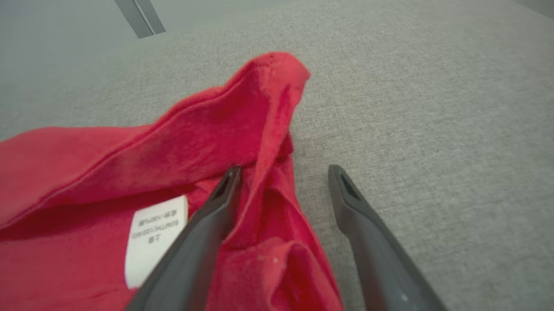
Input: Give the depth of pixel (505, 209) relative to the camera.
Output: Estimated at 89 mm.
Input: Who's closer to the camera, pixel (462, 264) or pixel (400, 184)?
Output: Pixel (462, 264) is in front.
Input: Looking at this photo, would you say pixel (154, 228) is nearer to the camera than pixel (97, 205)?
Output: yes
